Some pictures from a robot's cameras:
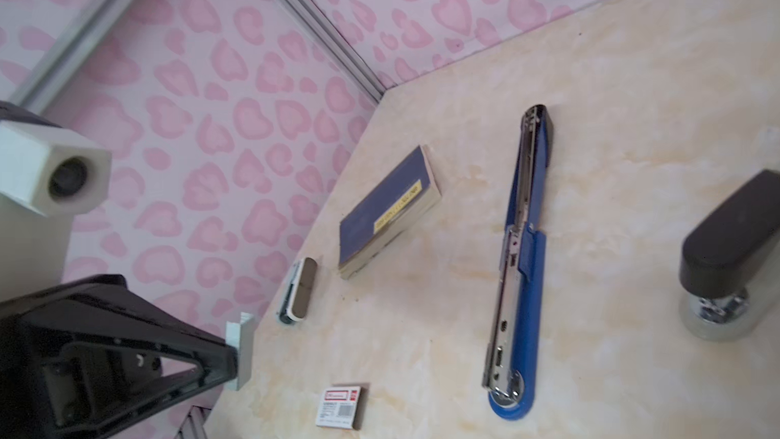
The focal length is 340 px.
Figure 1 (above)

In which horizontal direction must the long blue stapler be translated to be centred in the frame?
left
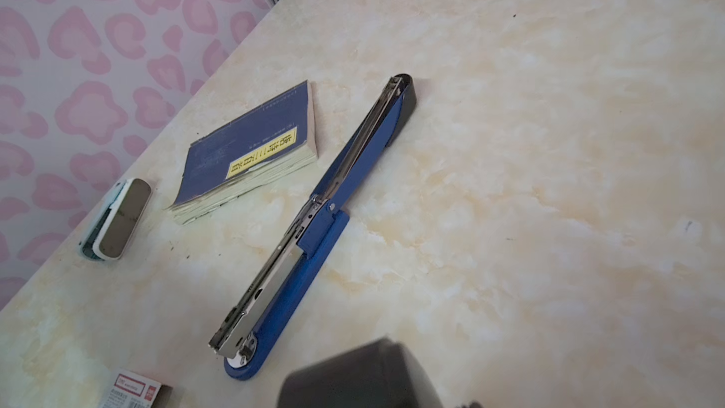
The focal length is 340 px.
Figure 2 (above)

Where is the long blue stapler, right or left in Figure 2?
left
